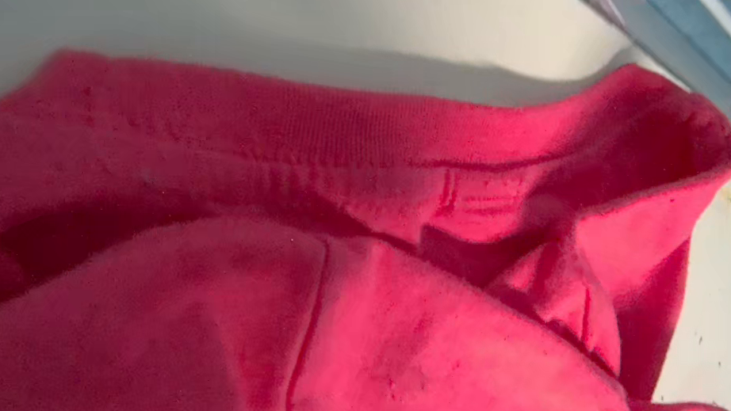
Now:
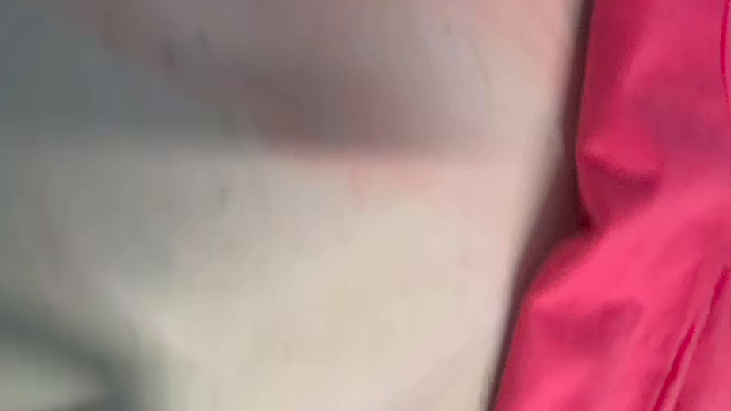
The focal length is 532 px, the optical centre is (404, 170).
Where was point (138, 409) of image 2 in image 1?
out of view
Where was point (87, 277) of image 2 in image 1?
out of view
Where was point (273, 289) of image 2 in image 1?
out of view
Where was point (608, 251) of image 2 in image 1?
out of view
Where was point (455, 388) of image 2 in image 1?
out of view
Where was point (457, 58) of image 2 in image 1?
out of view
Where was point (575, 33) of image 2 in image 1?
out of view
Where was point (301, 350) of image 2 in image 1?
out of view
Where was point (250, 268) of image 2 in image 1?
out of view
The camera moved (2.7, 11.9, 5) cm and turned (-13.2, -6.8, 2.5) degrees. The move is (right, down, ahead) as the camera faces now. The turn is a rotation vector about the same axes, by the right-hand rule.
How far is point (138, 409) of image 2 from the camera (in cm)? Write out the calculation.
Same point in image 1: out of view, so can't triangulate
Depth by eye ≈ 10.1 cm
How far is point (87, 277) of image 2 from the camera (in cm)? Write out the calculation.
Same point in image 1: out of view, so can't triangulate
Depth by eye ≈ 9.3 cm
